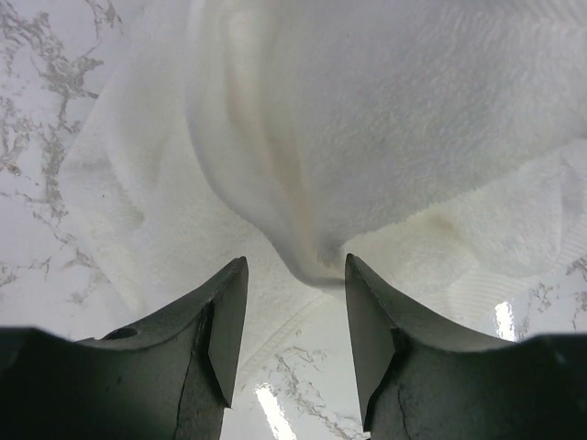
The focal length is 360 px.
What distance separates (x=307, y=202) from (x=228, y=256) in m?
0.066

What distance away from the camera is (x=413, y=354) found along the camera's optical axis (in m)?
0.064

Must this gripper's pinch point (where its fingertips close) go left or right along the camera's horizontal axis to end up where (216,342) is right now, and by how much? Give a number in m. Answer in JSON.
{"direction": "left", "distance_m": 0.020}

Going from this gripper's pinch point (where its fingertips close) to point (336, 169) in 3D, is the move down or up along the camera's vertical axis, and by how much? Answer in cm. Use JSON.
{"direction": "up", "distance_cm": 5.3}

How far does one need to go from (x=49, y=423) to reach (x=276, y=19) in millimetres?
226

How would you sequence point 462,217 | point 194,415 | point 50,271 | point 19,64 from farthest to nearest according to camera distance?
point 462,217 > point 50,271 > point 19,64 > point 194,415

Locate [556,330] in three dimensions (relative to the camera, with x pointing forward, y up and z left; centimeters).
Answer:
(30.7, -9.4, -22.2)

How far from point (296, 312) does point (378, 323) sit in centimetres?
18.1

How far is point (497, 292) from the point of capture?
0.943 feet

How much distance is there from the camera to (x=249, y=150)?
23.9cm

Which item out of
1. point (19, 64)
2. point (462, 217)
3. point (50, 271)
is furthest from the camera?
point (462, 217)

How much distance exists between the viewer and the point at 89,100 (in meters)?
0.211

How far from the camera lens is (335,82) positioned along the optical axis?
0.224 meters

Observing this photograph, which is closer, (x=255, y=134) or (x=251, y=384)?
(x=255, y=134)

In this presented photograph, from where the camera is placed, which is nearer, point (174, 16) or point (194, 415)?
point (194, 415)

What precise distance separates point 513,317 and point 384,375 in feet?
0.888

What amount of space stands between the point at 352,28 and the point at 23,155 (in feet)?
0.698

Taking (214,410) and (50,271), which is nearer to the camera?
(214,410)

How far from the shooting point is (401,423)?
2.92 inches

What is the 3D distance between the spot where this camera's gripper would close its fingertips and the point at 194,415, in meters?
0.078

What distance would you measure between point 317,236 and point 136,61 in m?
0.157

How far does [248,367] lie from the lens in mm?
271

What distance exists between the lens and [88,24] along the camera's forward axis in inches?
7.92

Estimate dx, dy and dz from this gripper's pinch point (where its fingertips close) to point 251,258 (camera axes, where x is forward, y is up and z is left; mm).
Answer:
(103, -7, 31)

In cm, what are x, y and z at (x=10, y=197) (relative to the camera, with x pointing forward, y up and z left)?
(21.7, 1.5, 17.6)

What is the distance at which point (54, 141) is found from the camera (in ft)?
0.700

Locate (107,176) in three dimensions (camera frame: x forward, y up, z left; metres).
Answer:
(0.225, 0.029, 0.120)
